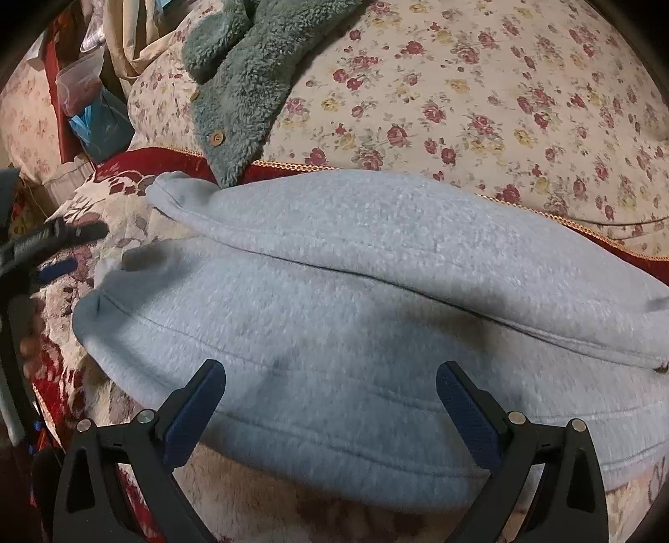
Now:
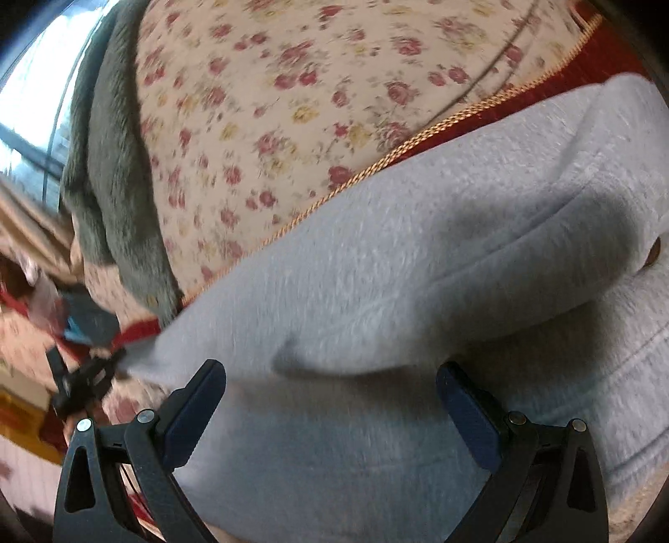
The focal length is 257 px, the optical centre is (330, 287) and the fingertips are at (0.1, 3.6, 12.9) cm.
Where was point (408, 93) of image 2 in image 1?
[582, 194]
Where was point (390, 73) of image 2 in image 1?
[583, 173]
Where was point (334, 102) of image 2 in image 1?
[546, 152]
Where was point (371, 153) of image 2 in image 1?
[540, 202]
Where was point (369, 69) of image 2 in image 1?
[575, 159]
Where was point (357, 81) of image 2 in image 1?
[566, 157]
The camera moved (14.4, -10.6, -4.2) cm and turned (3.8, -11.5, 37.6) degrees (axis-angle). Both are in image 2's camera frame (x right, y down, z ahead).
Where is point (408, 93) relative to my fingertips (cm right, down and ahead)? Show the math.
Match in image 1: (582, 194)
Lens distortion: too large to triangulate
Estimated depth ~ 19.2 cm
Right of the camera ~ 7.7 cm
Down from the camera ~ -19.3 cm
Offset = (right, down, depth) - fingertips = (7.7, -19.3, 19.2) - (0.1, 3.6, 12.9) = (7.6, -22.9, 6.3) cm
Between the fingers? no
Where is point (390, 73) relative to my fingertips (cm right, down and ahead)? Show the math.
Match in image 1: (583, 173)
Lens distortion: too large to triangulate
Estimated depth ~ 18.5 cm
Right of the camera ~ 6.0 cm
Down from the camera ~ -21.6 cm
Offset = (right, down, depth) - fingertips = (6.0, -21.6, 18.5) - (0.1, 3.6, 12.9) = (5.9, -25.2, 5.6) cm
Between the fingers? no
